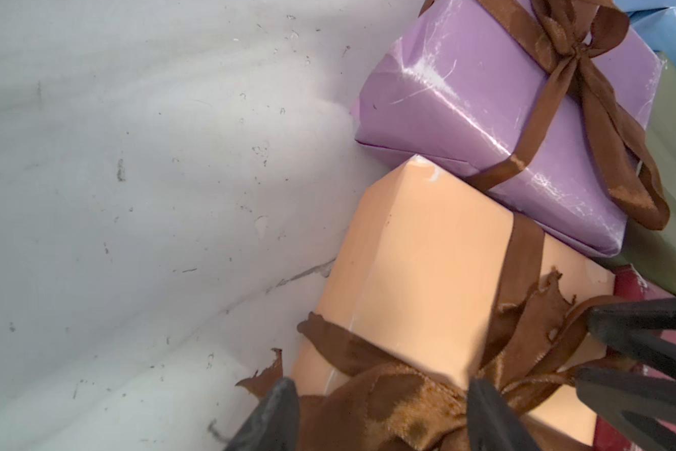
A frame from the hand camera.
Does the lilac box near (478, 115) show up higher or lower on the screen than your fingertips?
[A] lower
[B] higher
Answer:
[B]
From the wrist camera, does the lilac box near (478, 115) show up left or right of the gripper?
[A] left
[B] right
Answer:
[B]
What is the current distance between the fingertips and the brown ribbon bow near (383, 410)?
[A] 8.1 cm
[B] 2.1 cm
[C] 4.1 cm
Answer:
[B]
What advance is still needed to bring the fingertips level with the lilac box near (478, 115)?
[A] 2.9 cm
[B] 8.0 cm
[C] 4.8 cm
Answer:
[B]
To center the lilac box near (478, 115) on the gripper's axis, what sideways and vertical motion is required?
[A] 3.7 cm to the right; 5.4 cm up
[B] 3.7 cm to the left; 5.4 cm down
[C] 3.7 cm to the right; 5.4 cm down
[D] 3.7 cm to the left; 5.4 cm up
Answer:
[A]
